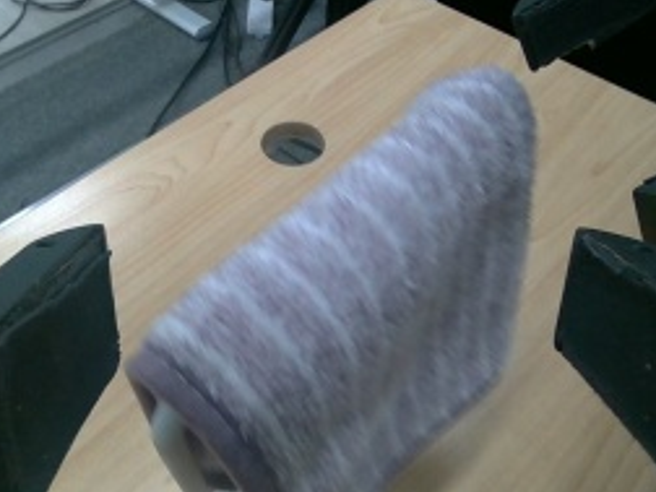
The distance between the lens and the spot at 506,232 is 189 millimetres.
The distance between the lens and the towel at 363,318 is 142 millimetres.
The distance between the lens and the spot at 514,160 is 178 millimetres.
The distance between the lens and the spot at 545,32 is 179 millimetres.
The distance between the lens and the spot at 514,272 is 203 millimetres.
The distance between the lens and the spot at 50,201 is 392 millimetres.
